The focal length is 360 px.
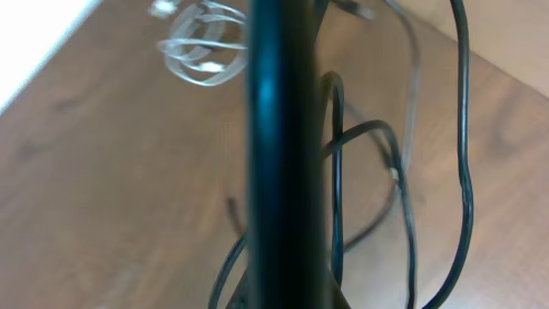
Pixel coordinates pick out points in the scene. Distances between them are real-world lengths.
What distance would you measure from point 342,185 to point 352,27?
0.685 feet

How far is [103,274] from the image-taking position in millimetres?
457

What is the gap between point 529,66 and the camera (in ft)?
1.313

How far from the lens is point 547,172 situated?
1.335ft

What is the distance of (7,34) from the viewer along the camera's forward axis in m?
0.459

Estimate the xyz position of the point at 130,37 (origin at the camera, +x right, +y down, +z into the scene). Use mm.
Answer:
(-205, -168, 514)

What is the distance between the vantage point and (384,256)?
0.416m

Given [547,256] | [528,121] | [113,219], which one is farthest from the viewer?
[113,219]

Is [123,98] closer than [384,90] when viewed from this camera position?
No

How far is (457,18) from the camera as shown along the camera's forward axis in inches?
16.42

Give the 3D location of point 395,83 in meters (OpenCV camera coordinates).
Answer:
(0.153, -0.090, 0.449)

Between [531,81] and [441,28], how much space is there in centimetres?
12.3

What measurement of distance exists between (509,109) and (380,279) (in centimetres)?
25.4

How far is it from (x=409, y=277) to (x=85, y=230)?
404 mm

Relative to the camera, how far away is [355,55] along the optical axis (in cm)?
46.3

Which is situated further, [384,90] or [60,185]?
[60,185]

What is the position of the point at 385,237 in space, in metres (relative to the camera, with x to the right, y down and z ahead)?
(0.129, 0.095, 0.419)

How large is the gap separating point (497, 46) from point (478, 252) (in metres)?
0.237

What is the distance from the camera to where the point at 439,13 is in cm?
43.1

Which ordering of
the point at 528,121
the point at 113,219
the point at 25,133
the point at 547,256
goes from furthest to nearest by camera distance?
the point at 25,133 > the point at 113,219 > the point at 528,121 > the point at 547,256

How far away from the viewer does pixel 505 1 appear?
0.350m

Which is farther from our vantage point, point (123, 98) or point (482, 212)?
point (123, 98)

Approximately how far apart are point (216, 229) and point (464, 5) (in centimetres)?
38.6
